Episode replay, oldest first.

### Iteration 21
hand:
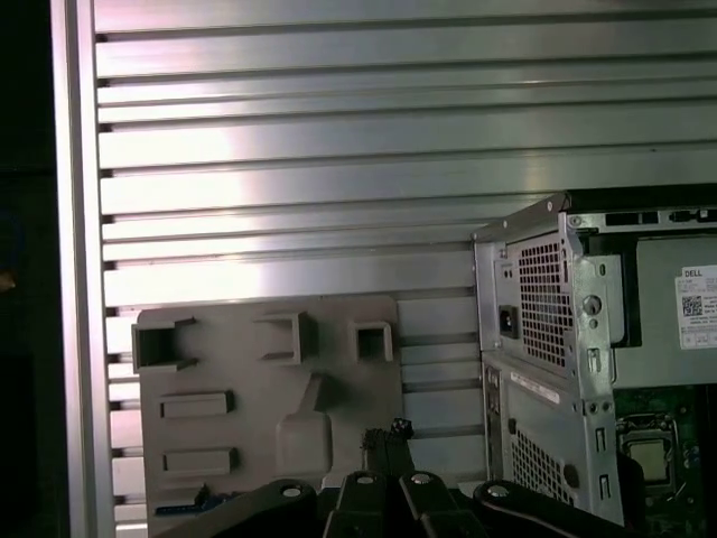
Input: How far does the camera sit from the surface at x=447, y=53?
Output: I'd say 38.8 cm.
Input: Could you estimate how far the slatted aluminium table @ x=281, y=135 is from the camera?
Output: 38.4 cm, roughly.
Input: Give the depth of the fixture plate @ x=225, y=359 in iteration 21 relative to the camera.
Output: It's 36.9 cm away.

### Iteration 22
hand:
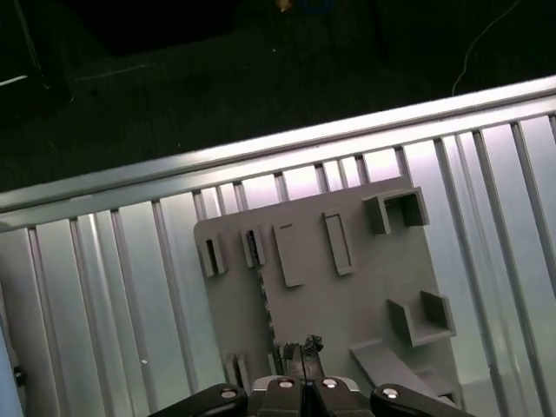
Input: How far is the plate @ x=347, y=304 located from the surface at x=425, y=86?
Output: Best guess: 108.9 cm.
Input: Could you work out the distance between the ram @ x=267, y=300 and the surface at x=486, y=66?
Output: Approximately 128.9 cm.
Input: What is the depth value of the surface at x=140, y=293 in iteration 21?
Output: 37.7 cm.

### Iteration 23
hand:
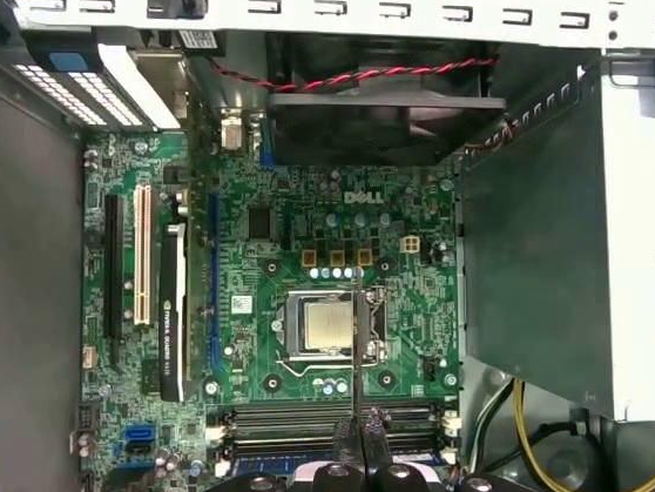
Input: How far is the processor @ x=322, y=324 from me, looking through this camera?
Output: Depth: 30.1 cm.
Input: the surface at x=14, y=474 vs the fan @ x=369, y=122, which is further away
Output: The surface at x=14, y=474 lies farther out.
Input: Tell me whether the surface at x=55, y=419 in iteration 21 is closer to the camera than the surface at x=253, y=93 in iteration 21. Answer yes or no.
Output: no
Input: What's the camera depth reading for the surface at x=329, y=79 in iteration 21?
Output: 38.6 cm from the camera.
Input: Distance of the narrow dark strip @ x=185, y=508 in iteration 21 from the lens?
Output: Somewhere near 34.1 cm.
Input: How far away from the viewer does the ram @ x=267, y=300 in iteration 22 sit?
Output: The camera is 30.8 cm from the ram @ x=267, y=300 in iteration 22.
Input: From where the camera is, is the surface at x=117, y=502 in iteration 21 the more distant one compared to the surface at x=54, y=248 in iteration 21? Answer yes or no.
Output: no
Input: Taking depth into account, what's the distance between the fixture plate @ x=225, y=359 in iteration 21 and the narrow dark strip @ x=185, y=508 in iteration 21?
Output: About 11.7 cm apart.
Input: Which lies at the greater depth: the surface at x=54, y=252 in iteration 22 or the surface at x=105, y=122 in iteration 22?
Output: Looks like the surface at x=105, y=122 in iteration 22.
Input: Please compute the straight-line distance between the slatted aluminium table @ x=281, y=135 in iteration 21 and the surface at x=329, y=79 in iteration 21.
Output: About 6.5 cm, straight-line.
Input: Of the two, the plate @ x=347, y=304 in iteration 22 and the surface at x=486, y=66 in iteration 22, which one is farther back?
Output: The farther one is the surface at x=486, y=66 in iteration 22.
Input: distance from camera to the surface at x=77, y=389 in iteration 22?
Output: 31.5 cm from the camera.
